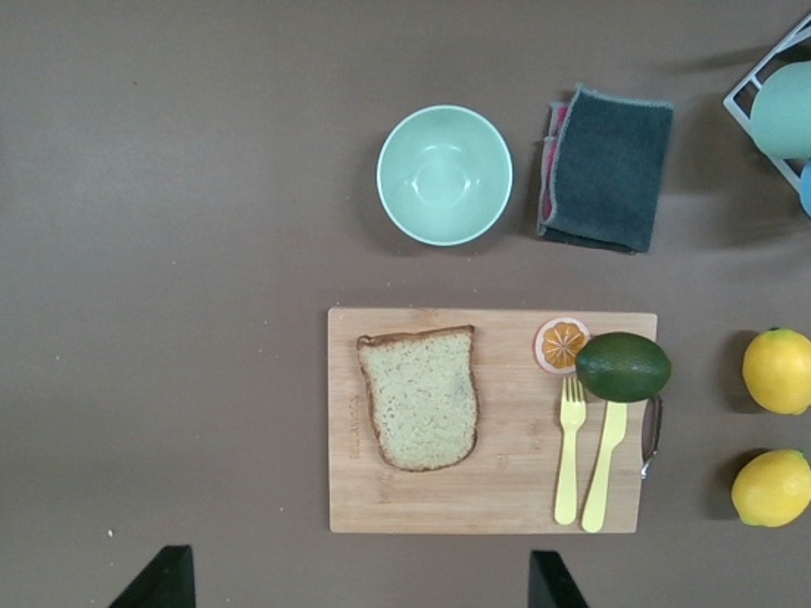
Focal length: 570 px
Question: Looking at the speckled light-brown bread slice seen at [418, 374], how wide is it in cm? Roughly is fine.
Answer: ~11 centimeters.

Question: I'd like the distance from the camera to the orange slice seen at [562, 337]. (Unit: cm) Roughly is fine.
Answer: ~57 centimeters.

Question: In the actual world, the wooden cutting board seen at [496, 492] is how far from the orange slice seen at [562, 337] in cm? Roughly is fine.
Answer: ~18 centimeters.

